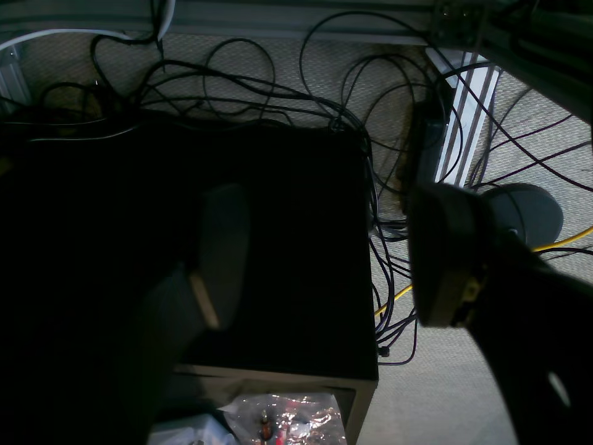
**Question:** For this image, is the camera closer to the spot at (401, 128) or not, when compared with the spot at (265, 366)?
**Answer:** no

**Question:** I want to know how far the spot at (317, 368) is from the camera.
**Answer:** 0.286 metres

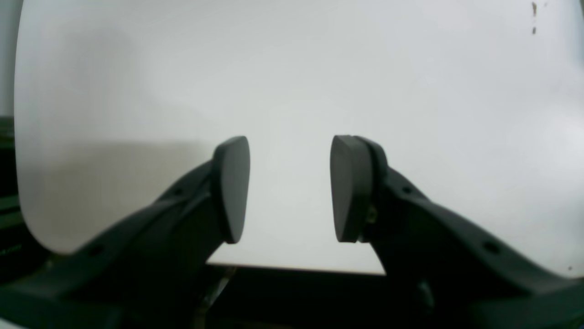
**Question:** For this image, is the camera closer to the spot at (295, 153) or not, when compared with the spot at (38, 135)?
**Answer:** yes

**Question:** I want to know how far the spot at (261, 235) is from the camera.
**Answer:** 0.216 metres

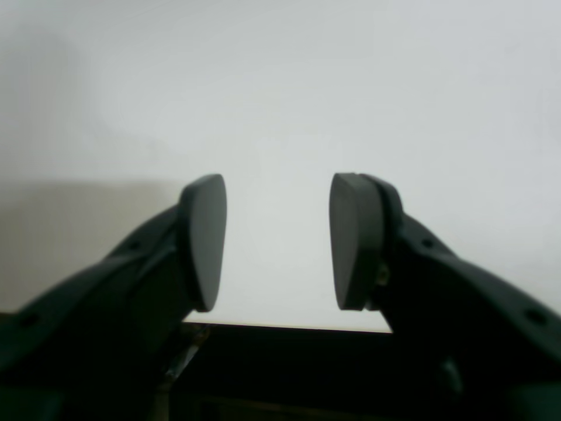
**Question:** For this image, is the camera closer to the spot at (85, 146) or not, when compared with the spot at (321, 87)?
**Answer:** no

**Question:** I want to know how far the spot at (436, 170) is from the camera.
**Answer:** 0.182 metres

